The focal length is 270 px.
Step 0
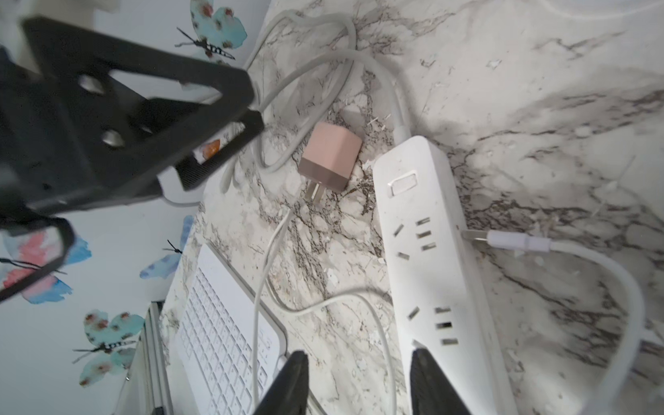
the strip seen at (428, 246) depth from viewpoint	133 millimeters
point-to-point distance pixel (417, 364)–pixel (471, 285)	50 millimeters
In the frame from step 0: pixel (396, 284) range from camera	142 millimeters
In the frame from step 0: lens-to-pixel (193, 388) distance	348 millimeters
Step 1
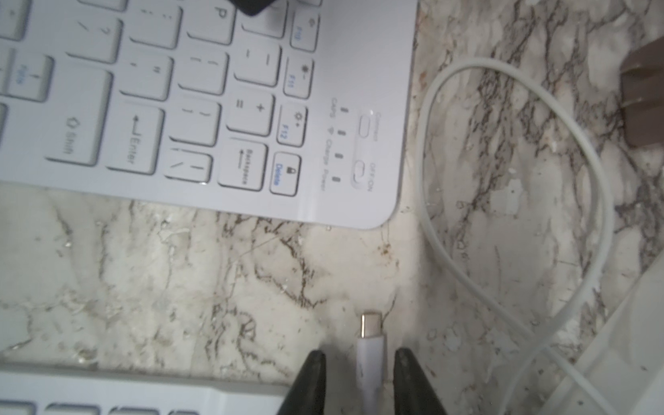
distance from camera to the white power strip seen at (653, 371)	89 millimeters
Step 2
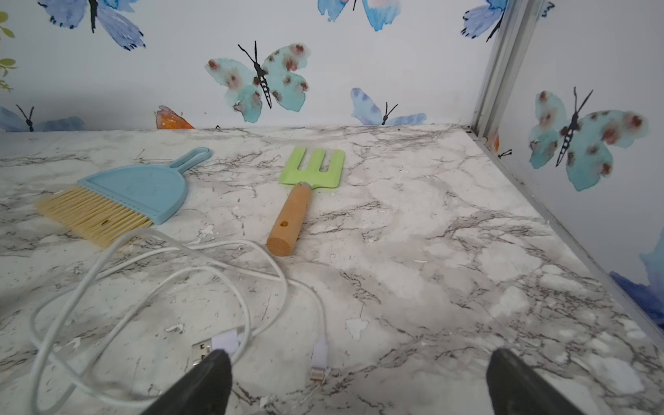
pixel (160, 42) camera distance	406 millimeters
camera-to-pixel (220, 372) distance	93 millimeters
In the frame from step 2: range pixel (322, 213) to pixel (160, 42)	344 millimeters
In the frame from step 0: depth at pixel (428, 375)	77 millimeters
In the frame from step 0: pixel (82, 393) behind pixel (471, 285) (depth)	433 millimeters
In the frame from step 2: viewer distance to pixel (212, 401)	88 millimeters
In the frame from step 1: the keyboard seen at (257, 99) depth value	100 millimeters
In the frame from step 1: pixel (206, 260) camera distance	99 millimeters
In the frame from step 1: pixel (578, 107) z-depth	116 millimeters
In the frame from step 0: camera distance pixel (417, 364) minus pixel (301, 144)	-200 millimeters
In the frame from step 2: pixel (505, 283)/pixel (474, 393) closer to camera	pixel (474, 393)
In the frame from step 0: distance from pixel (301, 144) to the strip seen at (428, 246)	190 millimeters
